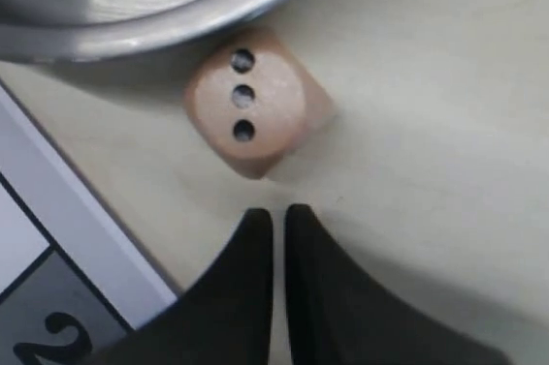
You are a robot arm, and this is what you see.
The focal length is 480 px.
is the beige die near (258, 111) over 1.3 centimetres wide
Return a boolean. True
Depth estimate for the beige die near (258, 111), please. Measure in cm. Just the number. 10.9
